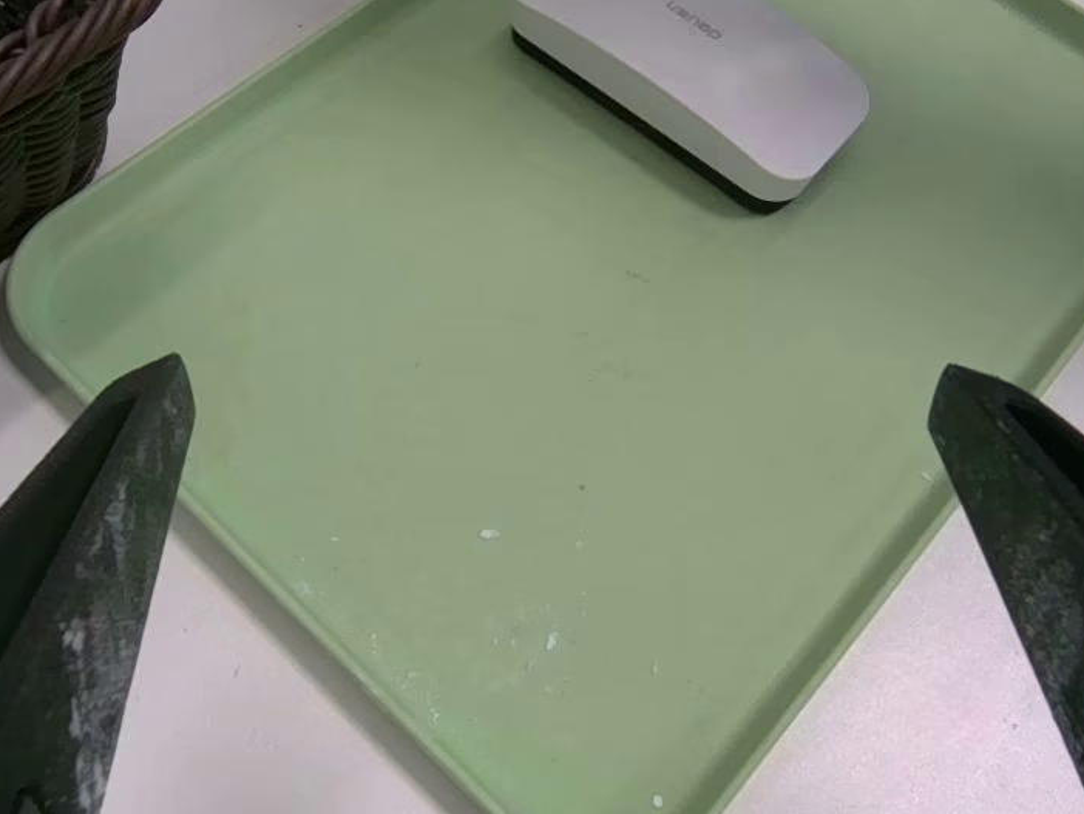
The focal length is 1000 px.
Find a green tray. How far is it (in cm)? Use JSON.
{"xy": [569, 478], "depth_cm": 30.3}
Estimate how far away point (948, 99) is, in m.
0.380
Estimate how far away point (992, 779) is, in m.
0.275
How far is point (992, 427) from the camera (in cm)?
10.7
